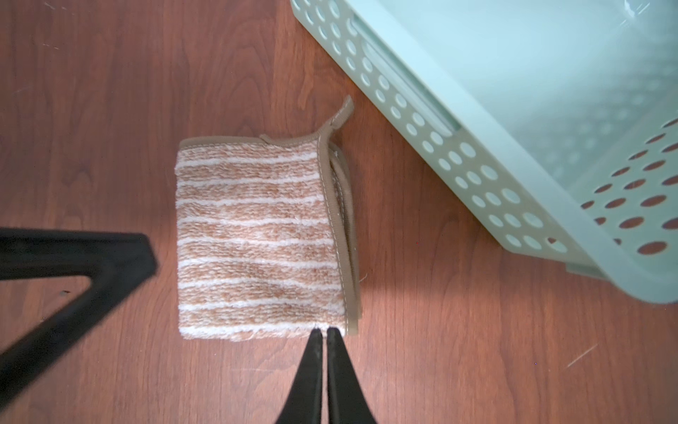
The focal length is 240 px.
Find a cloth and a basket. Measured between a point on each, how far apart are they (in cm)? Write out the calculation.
Cloth: pixel (262, 238), depth: about 16.0 cm
Basket: pixel (421, 147), depth: about 15.5 cm
Difference across the image: about 11.9 cm
Depth difference = 16.0 - 15.5 = 0.5 cm
Straight-line distance = sqrt(difference across the image^2 + depth difference^2) = sqrt(11.9^2 + 0.5^2) = 11.9 cm
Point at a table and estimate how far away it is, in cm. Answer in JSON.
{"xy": [110, 110], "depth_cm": 20.3}
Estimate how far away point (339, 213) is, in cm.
16.3
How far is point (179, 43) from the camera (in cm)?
20.6
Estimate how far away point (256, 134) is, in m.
0.19
